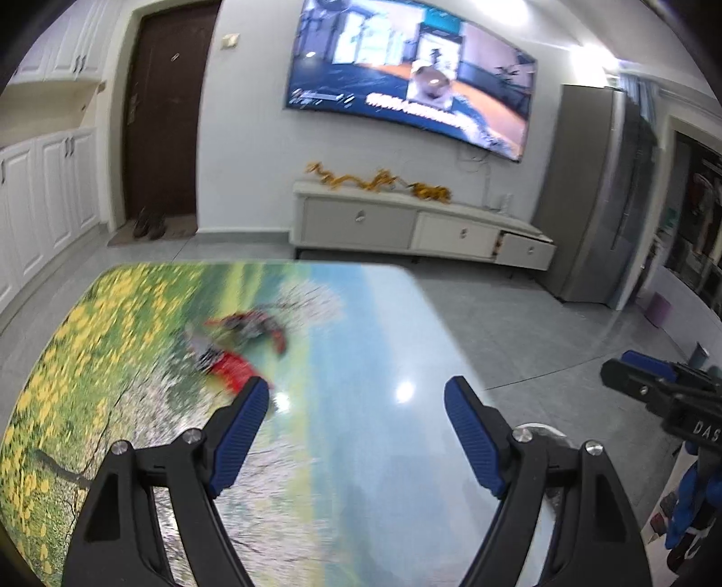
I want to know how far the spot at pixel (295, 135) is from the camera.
Depth: 1263 mm.
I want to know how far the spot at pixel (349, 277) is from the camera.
Depth: 444 mm.
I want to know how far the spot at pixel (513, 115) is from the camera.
Depth: 1287 mm.
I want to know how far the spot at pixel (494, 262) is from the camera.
Depth: 1615 mm.
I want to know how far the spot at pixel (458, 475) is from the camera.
Depth: 194 mm.
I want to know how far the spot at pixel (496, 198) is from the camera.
Depth: 1705 mm.
